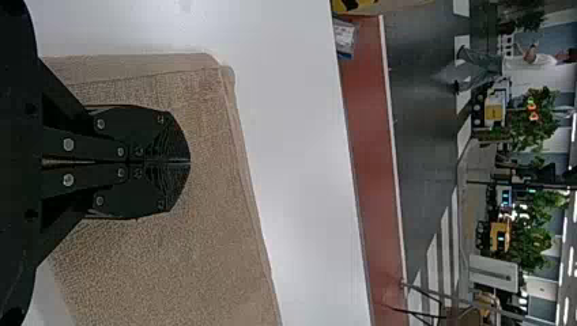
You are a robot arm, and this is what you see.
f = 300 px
**Who's closer to the camera, the spot at (266, 169) or the towel at pixel (176, 270)? Reply in plain English.**
The towel at pixel (176, 270) is nearer the lens.

**Who's closer to the camera, the spot at (38, 304) or the spot at (139, 272)? Reply in plain English.**
The spot at (38, 304) is nearer the lens.

**Who's closer to the camera, the spot at (445, 143) or the spot at (196, 162)? Reply in plain English.**
The spot at (196, 162) is nearer the lens.

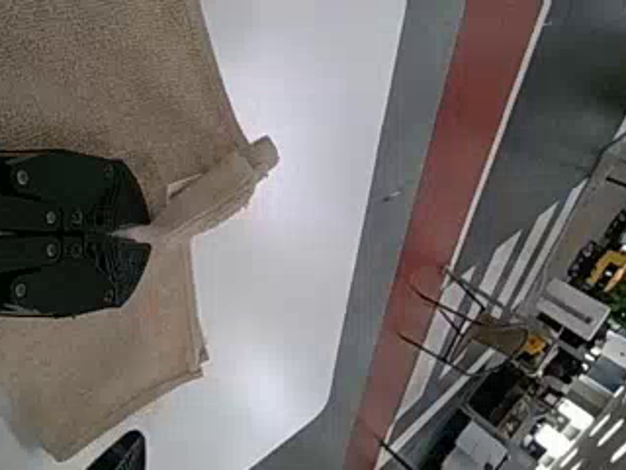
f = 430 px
**Who's closer to the camera, the spot at (378, 335) or the towel at pixel (210, 200)? Reply in plain English.**
The towel at pixel (210, 200) is nearer the lens.

**Who's closer to the camera, the spot at (372, 335) or the spot at (216, 94)? Reply in plain English.**
The spot at (216, 94) is nearer the lens.

**Who's closer to the camera, the spot at (535, 136) or the spot at (122, 449)? Reply in plain English.**
The spot at (122, 449) is nearer the lens.

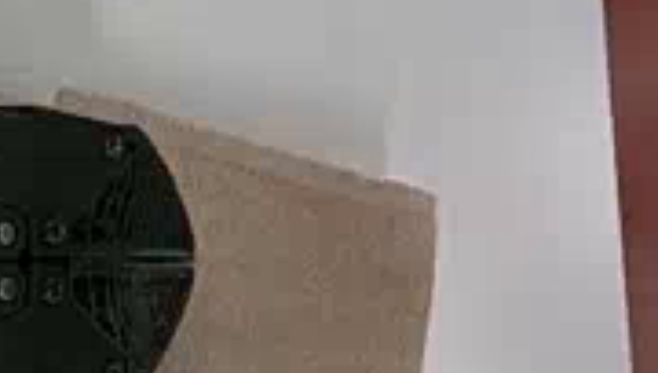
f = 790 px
**Who's closer to the camera, the spot at (575, 27) or the spot at (228, 85)? Reply in plain English.**
The spot at (228, 85) is nearer the lens.

**Who's closer to the camera, the spot at (594, 133) or the spot at (246, 78)? Reply in plain English.**
The spot at (246, 78) is nearer the lens.

